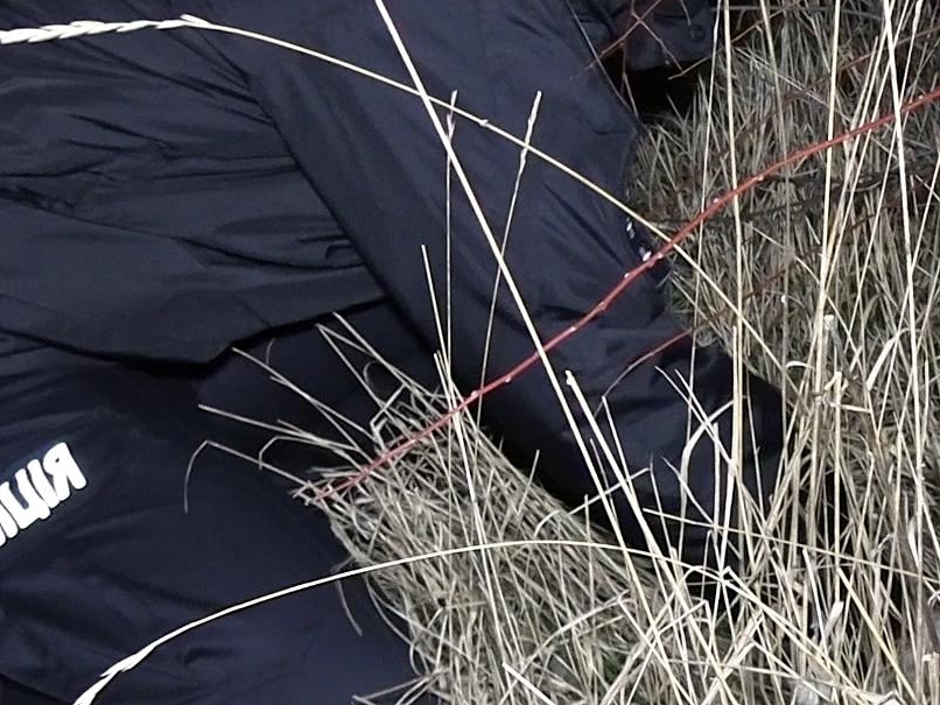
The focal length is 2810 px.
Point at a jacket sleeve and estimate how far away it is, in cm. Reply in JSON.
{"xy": [533, 254], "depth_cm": 213.1}
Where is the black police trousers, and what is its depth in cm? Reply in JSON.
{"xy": [127, 568], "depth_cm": 218.4}
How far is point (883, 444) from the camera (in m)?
2.051
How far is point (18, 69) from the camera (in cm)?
224.2
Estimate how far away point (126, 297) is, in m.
2.248
